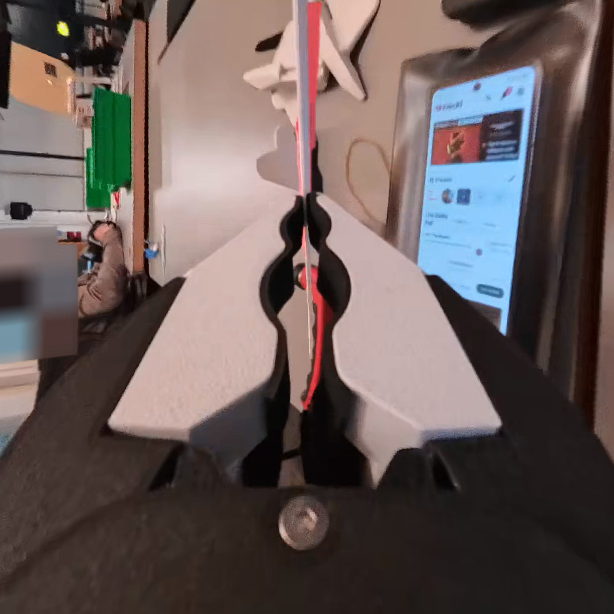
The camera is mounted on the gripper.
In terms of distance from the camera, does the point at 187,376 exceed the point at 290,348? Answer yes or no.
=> no
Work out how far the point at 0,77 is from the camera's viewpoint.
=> 998 mm
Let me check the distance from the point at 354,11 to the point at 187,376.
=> 310 mm
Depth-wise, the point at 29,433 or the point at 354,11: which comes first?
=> the point at 29,433
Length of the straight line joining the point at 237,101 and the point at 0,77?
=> 949 mm
